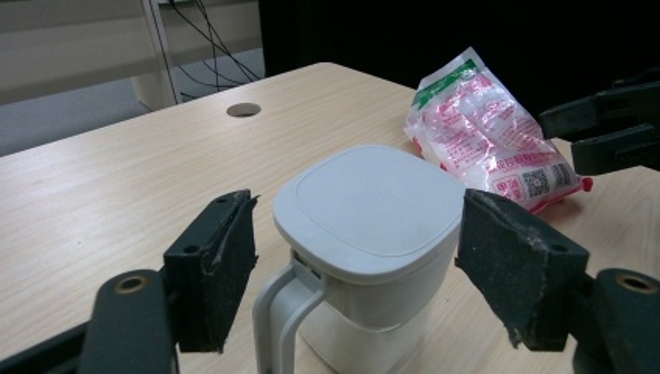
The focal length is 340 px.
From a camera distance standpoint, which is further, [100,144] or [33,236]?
[100,144]

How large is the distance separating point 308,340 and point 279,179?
7.23 inches

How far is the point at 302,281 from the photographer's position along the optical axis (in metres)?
0.149

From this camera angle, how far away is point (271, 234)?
0.959 ft

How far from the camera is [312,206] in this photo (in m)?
0.149

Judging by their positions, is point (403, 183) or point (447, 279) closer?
point (403, 183)

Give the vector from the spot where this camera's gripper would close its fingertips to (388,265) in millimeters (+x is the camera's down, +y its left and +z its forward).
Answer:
(21, -12, 10)

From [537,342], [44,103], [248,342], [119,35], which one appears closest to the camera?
[537,342]

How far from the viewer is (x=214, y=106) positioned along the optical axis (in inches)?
19.55

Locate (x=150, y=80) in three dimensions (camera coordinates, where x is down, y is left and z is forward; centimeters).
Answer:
(-53.1, 89.6, 167.1)

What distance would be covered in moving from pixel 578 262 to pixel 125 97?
2497mm

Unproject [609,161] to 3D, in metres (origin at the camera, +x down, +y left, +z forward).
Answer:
(-0.016, -0.172, 0.206)

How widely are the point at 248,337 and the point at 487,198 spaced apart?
0.185 meters

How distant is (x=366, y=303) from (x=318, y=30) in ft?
4.070

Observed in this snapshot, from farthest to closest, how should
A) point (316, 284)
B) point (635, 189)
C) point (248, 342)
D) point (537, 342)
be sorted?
1. point (635, 189)
2. point (248, 342)
3. point (316, 284)
4. point (537, 342)

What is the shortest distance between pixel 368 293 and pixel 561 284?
82 millimetres

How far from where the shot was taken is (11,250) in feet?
0.894

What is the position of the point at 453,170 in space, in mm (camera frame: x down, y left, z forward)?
(-15, -115, 314)

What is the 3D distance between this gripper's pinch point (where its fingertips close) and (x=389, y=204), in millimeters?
42

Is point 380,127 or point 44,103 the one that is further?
point 44,103

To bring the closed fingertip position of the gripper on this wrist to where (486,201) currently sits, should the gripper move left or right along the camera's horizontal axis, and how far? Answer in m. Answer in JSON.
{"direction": "right", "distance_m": 0.032}

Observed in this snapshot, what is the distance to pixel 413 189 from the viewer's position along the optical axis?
0.161 m

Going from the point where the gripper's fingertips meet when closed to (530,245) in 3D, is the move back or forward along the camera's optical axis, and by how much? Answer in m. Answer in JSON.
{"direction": "back", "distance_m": 0.043}

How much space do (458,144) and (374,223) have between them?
8.39 inches

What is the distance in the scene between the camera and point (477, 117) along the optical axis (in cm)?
35.5

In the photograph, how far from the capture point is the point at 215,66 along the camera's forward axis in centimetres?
177.2

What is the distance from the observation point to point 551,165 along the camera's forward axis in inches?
11.47
